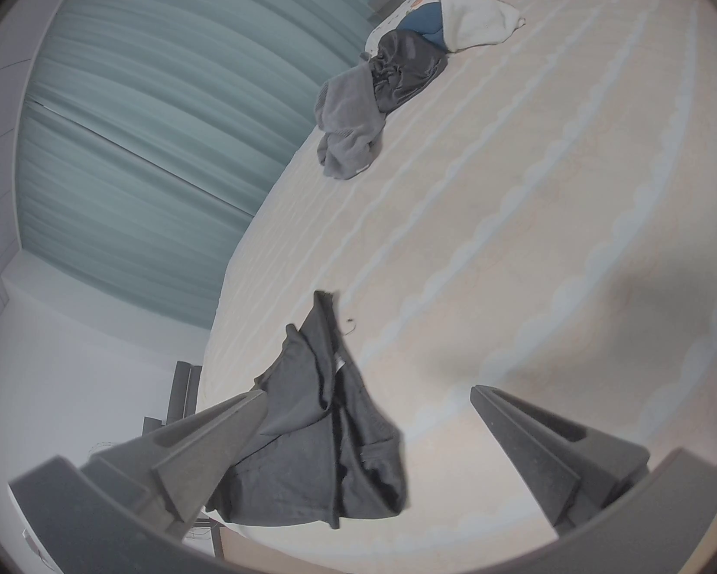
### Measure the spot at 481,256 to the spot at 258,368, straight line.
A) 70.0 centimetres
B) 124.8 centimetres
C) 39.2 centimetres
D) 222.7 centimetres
C)

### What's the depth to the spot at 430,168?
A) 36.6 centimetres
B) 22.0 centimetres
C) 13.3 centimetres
B)

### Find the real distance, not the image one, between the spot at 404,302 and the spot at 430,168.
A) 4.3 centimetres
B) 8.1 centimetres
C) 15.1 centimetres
C)

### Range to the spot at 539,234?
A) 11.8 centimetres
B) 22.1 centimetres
A)

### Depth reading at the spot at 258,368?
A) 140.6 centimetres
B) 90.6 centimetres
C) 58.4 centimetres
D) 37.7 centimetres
D)

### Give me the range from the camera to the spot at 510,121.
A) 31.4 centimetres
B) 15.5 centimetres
B)

